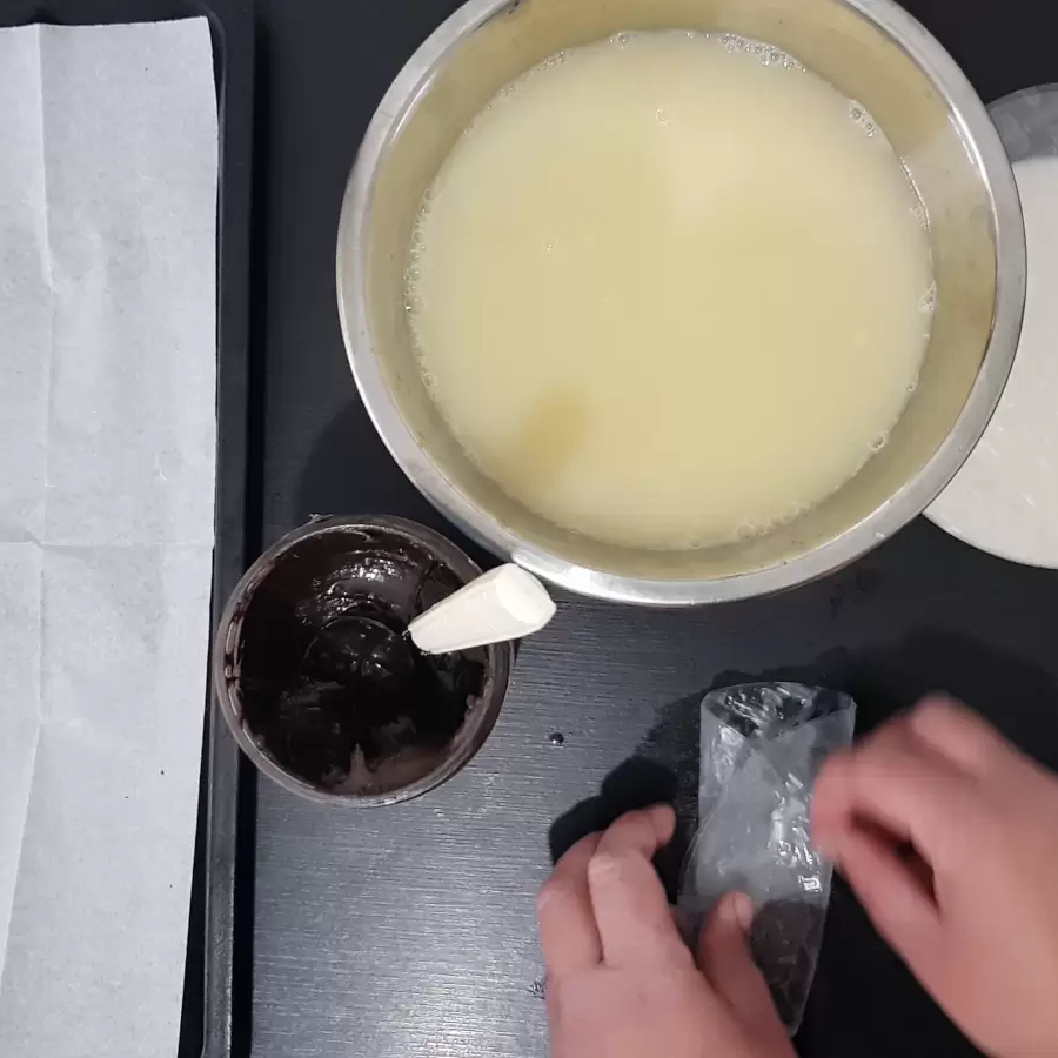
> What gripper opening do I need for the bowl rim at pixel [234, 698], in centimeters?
around 10.6 centimeters
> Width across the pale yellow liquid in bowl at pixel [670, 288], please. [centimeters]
around 17.9 centimeters
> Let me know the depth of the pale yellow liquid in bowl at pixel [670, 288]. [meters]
around 0.493 meters
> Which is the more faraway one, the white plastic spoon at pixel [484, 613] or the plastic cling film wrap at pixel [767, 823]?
the plastic cling film wrap
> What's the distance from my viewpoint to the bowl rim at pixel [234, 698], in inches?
around 20.6 inches
